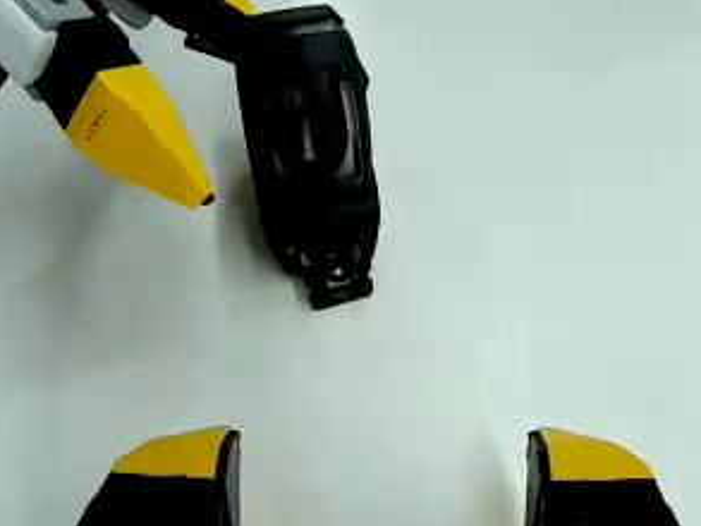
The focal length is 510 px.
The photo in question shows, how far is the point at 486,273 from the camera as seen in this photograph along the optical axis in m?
0.20

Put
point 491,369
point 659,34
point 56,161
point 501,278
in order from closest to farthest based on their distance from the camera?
1. point 491,369
2. point 501,278
3. point 56,161
4. point 659,34

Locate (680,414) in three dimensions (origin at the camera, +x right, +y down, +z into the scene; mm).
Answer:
(115, 59, 147)

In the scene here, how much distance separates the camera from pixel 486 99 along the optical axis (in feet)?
0.92

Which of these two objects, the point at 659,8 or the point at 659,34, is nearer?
the point at 659,34

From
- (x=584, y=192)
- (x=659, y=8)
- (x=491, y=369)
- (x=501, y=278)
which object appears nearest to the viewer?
(x=491, y=369)

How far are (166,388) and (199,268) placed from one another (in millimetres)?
57

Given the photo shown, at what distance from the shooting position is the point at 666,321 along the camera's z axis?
173mm

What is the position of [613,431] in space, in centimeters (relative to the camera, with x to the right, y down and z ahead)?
(8.7, 6.0, 14.9)

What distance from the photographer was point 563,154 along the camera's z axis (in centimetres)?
24.3

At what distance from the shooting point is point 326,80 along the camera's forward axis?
166 mm

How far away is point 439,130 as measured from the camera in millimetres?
263

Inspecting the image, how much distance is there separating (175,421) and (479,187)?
166 millimetres

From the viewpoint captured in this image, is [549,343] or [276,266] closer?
[549,343]

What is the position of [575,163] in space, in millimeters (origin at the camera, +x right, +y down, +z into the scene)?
(115, -49, 238)

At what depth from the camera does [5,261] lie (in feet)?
0.71

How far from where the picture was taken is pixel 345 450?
156 millimetres

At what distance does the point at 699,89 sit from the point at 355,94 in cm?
28.1

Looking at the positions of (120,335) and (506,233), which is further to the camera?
(506,233)

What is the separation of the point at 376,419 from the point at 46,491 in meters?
0.12

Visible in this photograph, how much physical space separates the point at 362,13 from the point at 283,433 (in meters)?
0.35

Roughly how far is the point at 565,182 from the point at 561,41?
175 millimetres

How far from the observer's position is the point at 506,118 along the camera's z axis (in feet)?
0.88
